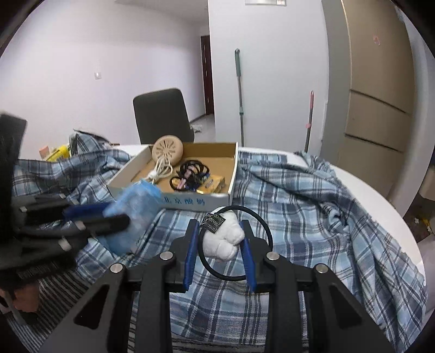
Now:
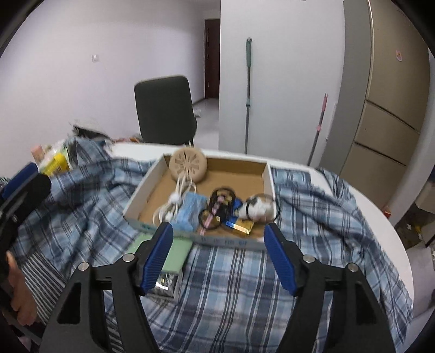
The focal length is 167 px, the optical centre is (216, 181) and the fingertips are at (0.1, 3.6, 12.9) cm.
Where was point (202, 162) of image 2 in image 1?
[178, 147]
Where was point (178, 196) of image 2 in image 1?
[156, 173]
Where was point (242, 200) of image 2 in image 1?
[208, 168]
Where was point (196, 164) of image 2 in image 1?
[173, 149]
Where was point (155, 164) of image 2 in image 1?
[140, 152]
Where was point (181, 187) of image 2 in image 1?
[159, 167]
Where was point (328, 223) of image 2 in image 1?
[298, 189]
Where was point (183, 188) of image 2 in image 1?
[162, 169]
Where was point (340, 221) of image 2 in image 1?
[311, 185]
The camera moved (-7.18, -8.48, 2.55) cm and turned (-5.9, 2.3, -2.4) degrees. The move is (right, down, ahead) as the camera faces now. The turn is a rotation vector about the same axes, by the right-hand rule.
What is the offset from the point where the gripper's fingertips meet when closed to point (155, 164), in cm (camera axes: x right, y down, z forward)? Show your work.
In image 1: (140, 152)
Lens distortion: too large to triangulate
Depth: about 34.4 cm
Right of the camera: about -13.4 cm
Down from the camera: about -3.7 cm
From the fingertips = (right, down, depth) - fingertips = (-13.4, -3.7, 34.4) - (0.1, 3.6, 12.9) = (-13.5, -7.3, 21.5) cm
Between the fingers? no
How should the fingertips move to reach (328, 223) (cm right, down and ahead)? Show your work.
In image 1: (298, 189)
Lens distortion: too large to triangulate
Depth: about 24.9 cm
Right of the camera: about 20.4 cm
Down from the camera: about 7.8 cm
From the fingertips = (right, down, depth) - fingertips = (20.4, 7.8, 24.9) - (0.1, 3.6, 12.9) = (20.3, 4.2, 12.0) cm
Between the fingers? no
